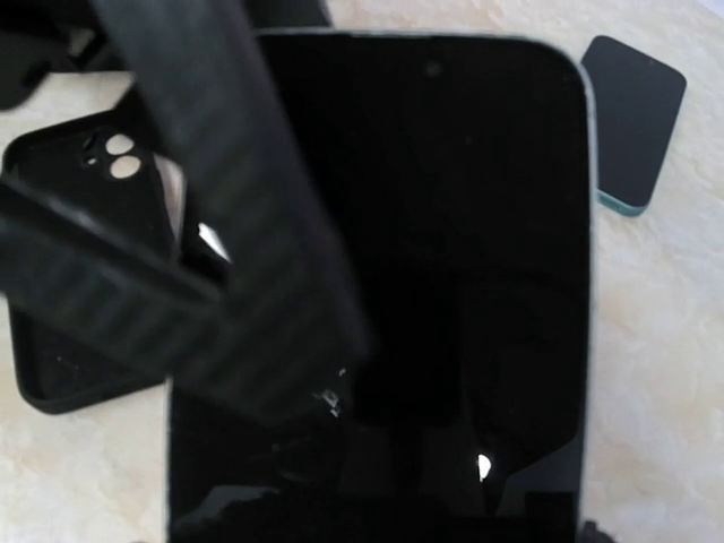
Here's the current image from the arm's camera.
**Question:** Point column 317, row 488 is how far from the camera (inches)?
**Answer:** The z-distance from the camera to point column 317, row 488 is 3.5 in.

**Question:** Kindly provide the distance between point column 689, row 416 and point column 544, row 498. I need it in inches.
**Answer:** The direct distance between point column 689, row 416 and point column 544, row 498 works out to 7.5 in.

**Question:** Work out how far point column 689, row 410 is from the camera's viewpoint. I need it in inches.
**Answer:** Seen from the camera, point column 689, row 410 lies at a depth of 9.2 in.

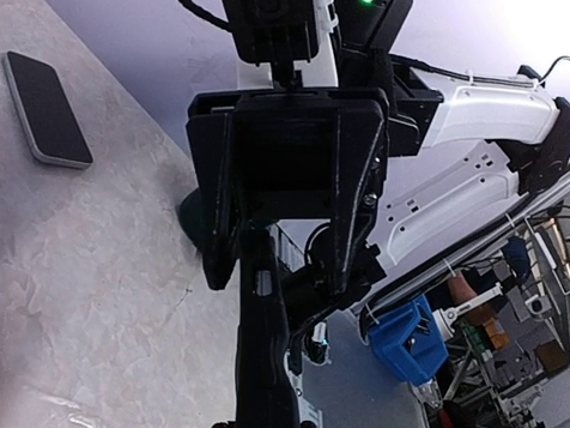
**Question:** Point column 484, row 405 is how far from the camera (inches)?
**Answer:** The z-distance from the camera to point column 484, row 405 is 122.6 in.

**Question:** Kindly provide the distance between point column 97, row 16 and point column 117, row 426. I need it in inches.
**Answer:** The direct distance between point column 97, row 16 and point column 117, row 426 works out to 23.1 in.

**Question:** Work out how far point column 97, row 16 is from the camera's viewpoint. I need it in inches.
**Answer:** Seen from the camera, point column 97, row 16 lies at a depth of 22.3 in.

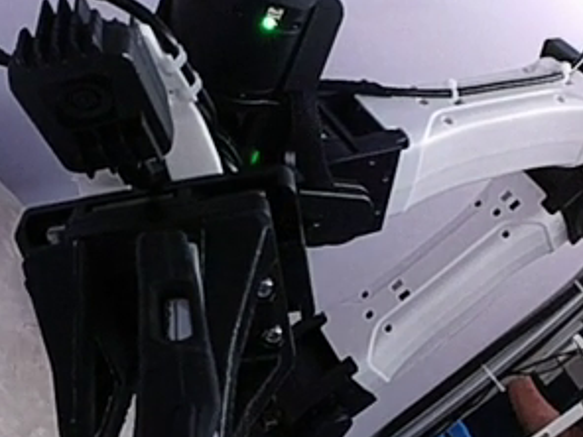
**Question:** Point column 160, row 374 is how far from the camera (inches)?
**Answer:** The z-distance from the camera to point column 160, row 374 is 4.1 in.

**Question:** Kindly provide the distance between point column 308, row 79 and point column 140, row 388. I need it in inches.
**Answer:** The direct distance between point column 308, row 79 and point column 140, row 388 works out to 8.7 in.

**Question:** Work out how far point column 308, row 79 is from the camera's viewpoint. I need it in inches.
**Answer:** Seen from the camera, point column 308, row 79 lies at a depth of 12.0 in.

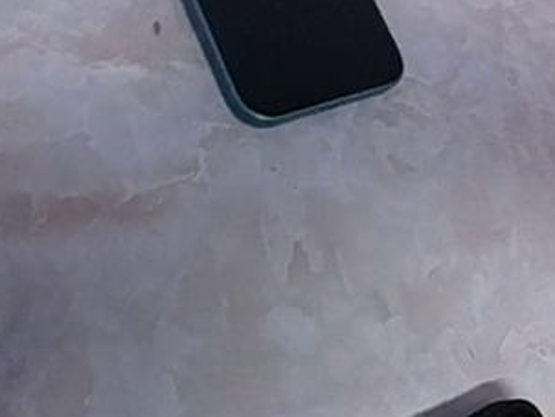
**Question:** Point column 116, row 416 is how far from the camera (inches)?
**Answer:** The z-distance from the camera to point column 116, row 416 is 6.4 in.

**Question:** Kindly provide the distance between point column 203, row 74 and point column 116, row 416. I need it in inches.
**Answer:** The direct distance between point column 203, row 74 and point column 116, row 416 works out to 4.2 in.

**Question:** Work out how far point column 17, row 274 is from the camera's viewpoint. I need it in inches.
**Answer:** Seen from the camera, point column 17, row 274 lies at a depth of 6.4 in.

